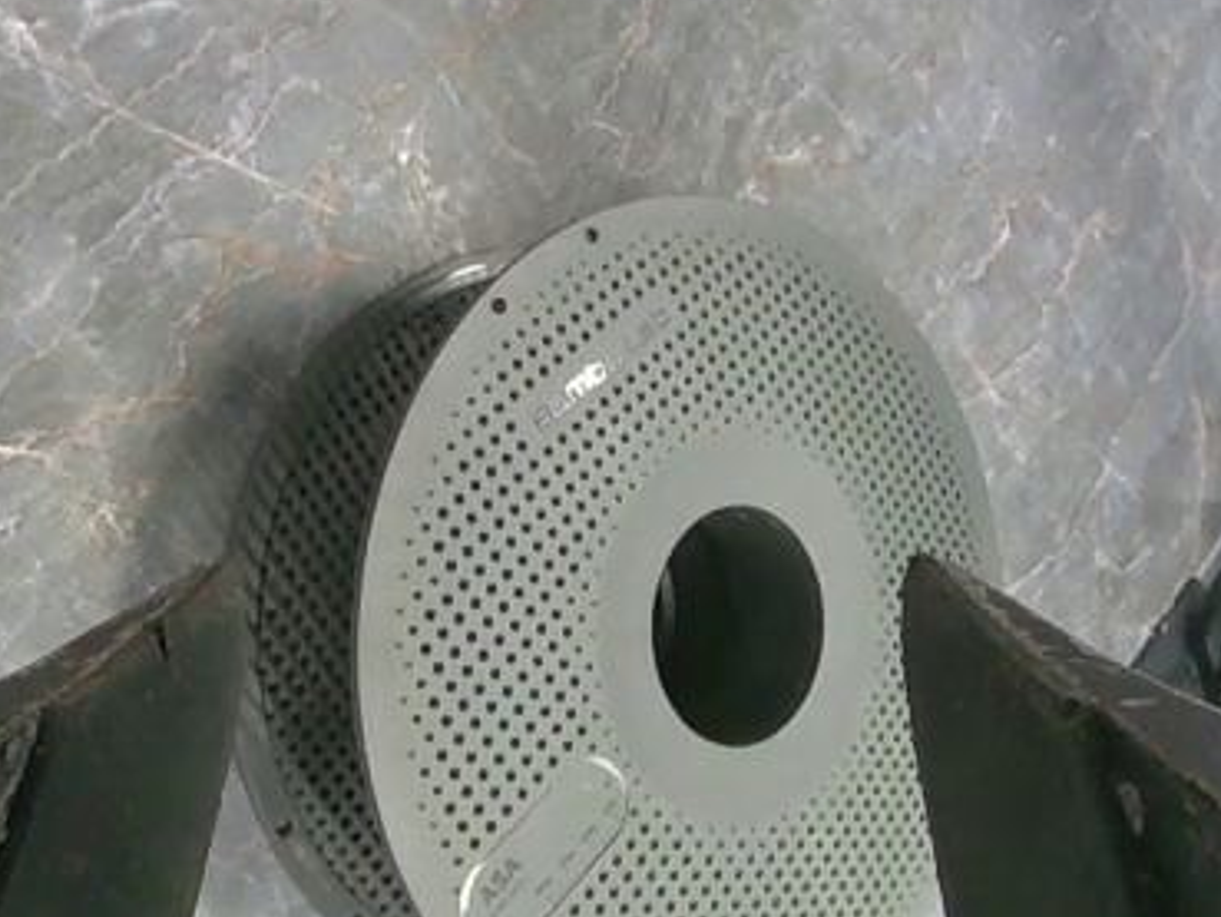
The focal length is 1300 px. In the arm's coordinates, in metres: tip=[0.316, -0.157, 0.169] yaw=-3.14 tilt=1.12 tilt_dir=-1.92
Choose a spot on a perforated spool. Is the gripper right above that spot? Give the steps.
Perforated spool: pixel (686, 359)
Spot straight below the gripper: (141, 606)
Error right in the image ~ 0.100 m
Error up in the image ~ 0.054 m
Image right, in the arm's axes = (cos(yaw), sin(yaw)) = (cos(-3.14), sin(-3.14)) = (-1.000, -0.002)
Image up, in the arm's axes = (-sin(yaw), cos(yaw)) = (0.002, -1.000)
Move = error right * image right + error up * image up = 0.100 * (-1.000, -0.002) + 0.054 * (0.002, -1.000) = (-0.100, -0.054) m
New position = tip + move = (0.316, -0.157) + (-0.100, -0.054) = (0.216, -0.211) m
Distance to move = sqrt((-0.100)**2 + (-0.054)**2) = 0.114 m
Lined up (within 0.02 m)? 0.114 >= 0.02, so no
